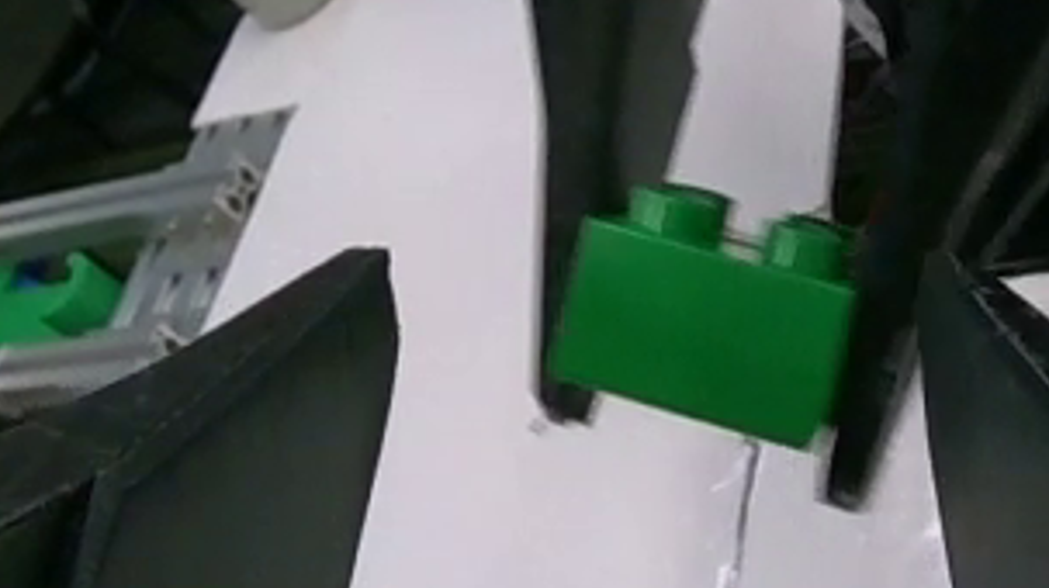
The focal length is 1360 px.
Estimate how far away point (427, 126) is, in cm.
79.2
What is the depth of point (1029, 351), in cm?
11.0
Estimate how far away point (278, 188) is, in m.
0.818
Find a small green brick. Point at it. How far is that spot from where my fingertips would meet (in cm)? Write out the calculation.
Where the fingertips would meet: at (652, 279), depth ≈ 14.9 cm
Small green brick: at (680, 323), depth ≈ 15.6 cm
Ahead = object depth − fingertip depth = 15.6 − 14.9 = 0.7 cm
Right of the fingertips ≈ 0.3 cm
Down from the fingertips ≈ 0.6 cm
Distance = √(ahead² + right² + down²) = √(0.7² + 0.3² + 0.6²) = 1.0 cm
